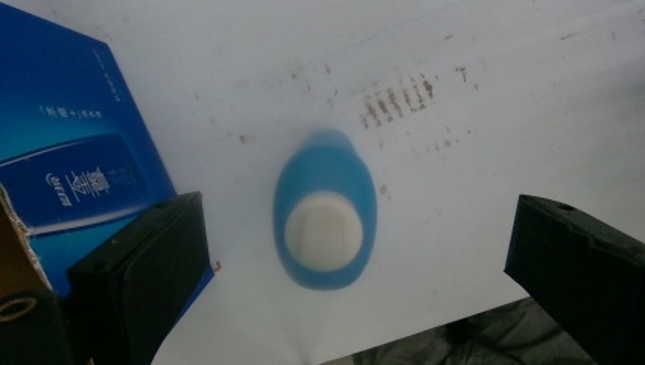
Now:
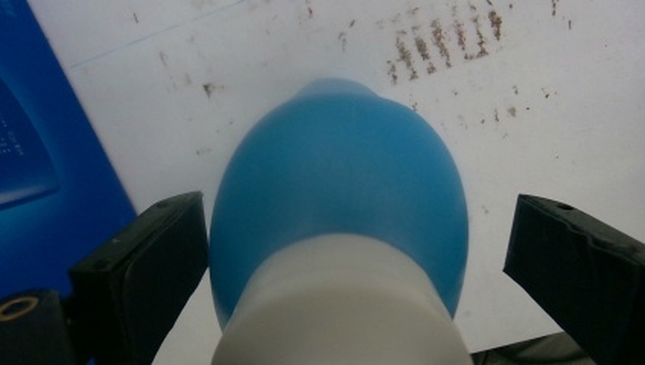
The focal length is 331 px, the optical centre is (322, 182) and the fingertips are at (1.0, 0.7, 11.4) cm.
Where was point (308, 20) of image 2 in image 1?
[307, 92]
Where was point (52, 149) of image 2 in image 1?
[147, 182]
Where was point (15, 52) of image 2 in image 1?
[127, 123]
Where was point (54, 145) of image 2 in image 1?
[148, 179]
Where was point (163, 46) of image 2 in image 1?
[213, 113]
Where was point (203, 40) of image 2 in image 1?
[239, 108]
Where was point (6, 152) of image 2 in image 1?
[129, 184]
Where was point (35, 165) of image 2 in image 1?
[141, 192]
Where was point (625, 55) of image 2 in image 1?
[515, 104]
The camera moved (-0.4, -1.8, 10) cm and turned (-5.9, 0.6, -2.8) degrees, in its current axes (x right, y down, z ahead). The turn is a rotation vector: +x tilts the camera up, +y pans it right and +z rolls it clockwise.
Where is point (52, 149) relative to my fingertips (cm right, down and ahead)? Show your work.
In image 1: (147, 182)
Lens distortion: small
Corrected for the turn = (147, 182) rotated by (5.9, -0.6, 2.8) degrees = (142, 139)
Shift in x = 142 − 52 = 90 px
Pixels from centre = 142 − 322 = -180 px
Depth = (focal length × move right − pixels from centre × move ahead) / shift = (331 × (-0.4) − (-180) × 10) / 90 = (-132.4 − (-1800)) / 90 = 1667.6 / 90 = 18.5 cm
Right of the camera ≈ -15.3 cm
Down from the camera ≈ -1.9 cm
Offset = (right, down, depth) − fingertips = (-15.3, -1.9, 18.5) − (1.0, 0.7, 11.4) = (-16.3, -2.6, 7.1) cm
Would closing now pinch that exact spot? no
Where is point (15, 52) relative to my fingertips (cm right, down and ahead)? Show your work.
In image 1: (127, 123)
Lens distortion: small
Corrected for the turn = (127, 123) rotated by (5.9, -0.6, 2.8) degrees = (121, 77)
Shift in x = 121 − 15 = 106 px
Pixels from centre = 121 − 322 = -201 px
Depth = (focal length × move right − pixels from centre × move ahead) / shift = (331 × (-0.4) − (-201) × 10) / 106 = (-132.4 − (-2010)) / 106 = 1877.6 / 106 = 17.7 cm
Right of the camera = (x − centre x) × depth / focal length = (15 − 322) × 17.7 / 331 = -16.4 cm
Down from the camera = (y − centre y) × depth / focal length = (52 − 182) × 17.7 / 331 = -7.0 cm
Offset = (right, down, depth) − fingertips = (-16.4, -7.0, 17.7) − (1.0, 0.7, 11.4) = (-17.4, -7.7, 6.3) cm
Would closing now pinch that exact spot? no
